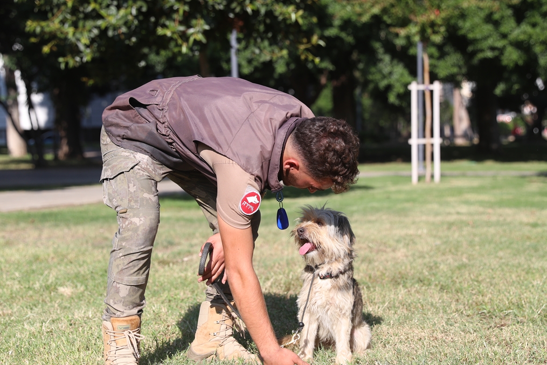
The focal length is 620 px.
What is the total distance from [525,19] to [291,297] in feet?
60.9

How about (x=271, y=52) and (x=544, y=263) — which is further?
(x=271, y=52)

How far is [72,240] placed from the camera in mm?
7866

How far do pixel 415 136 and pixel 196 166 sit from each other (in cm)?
1314

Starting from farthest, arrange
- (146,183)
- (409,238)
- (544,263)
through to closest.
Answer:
(409,238)
(544,263)
(146,183)

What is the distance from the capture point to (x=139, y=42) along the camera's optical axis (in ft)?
37.7

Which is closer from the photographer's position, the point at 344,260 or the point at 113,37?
the point at 344,260

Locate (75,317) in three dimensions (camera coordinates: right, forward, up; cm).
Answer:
(-148, 466, -101)

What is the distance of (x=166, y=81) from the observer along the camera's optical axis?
3.47 m

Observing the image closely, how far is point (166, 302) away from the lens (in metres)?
5.07

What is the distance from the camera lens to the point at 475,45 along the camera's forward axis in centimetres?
2153

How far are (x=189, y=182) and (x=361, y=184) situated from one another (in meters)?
12.1

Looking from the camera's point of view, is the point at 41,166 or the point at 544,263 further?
the point at 41,166

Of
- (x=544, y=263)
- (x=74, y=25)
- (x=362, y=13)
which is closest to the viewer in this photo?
(x=544, y=263)

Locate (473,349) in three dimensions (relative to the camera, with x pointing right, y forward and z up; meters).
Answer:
(1.24, 3.83, -1.04)

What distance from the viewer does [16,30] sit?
69.5 ft

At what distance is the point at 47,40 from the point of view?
20.3m

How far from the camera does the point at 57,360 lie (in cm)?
378

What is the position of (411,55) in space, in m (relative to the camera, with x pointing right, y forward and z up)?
(5.16, 22.93, 4.75)

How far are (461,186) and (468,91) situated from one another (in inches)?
2285

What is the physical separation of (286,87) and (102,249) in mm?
23339

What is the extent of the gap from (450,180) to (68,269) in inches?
475

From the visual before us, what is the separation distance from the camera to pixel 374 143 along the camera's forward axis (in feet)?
170
